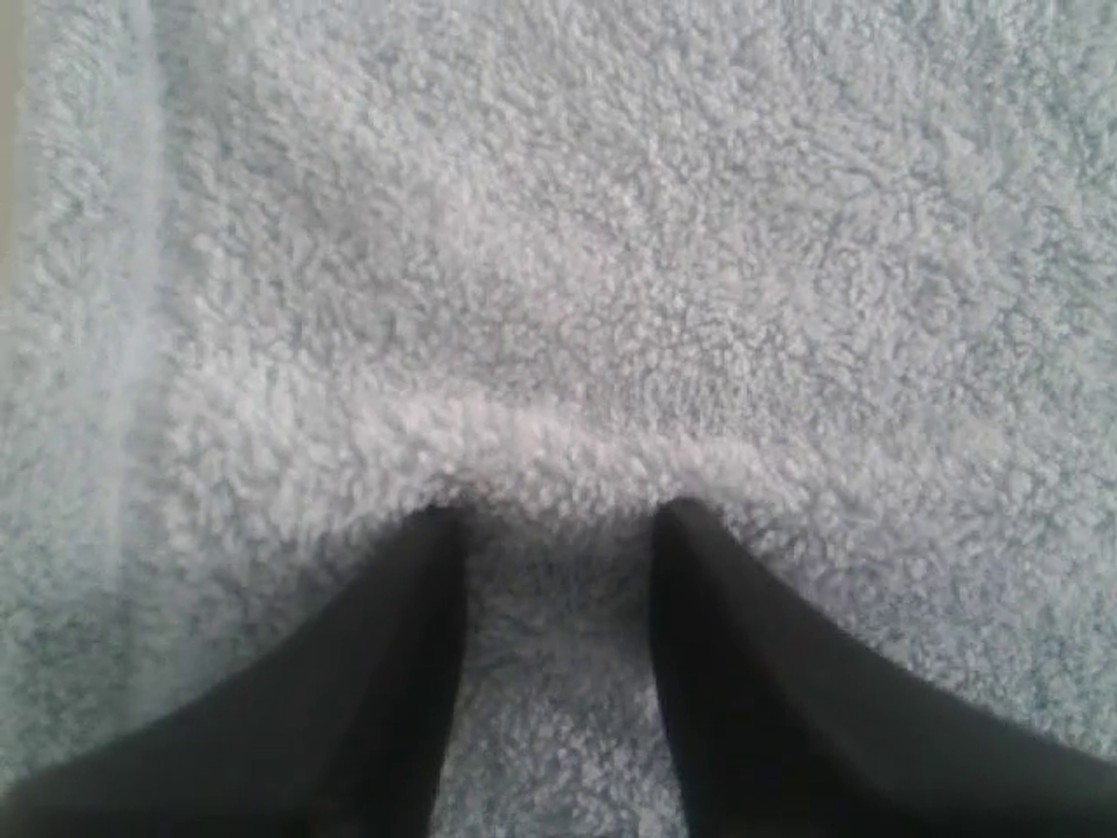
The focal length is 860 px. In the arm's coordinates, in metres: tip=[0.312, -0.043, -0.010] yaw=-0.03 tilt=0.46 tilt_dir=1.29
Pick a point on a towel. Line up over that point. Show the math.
Towel: at (611, 262)
Spot straight below the gripper: (567, 608)
Offset right in the picture ≈ 0.008 m
Offset up in the picture ≈ 0.049 m
Picture right, in the arm's axes = (cos(yaw), sin(yaw)) = (cos(-0.03), sin(-0.03)) = (1.000, -0.030)
Picture up, in the arm's axes = (-sin(yaw), cos(yaw)) = (0.030, 1.000)
Move = offset right * picture right + offset up * picture up = 0.008 * (1.000, -0.030) + 0.049 * (0.030, 1.000) = (0.009, 0.049) m
Goal = tip + move = (0.312, -0.043) + (0.009, 0.049) = (0.321, 0.006) m
Distance to move = sqrt(0.009^2 + 0.049^2) = 0.050 m
Lined up before moving (within 0.02 m)? 0.050 >= 0.02, so no
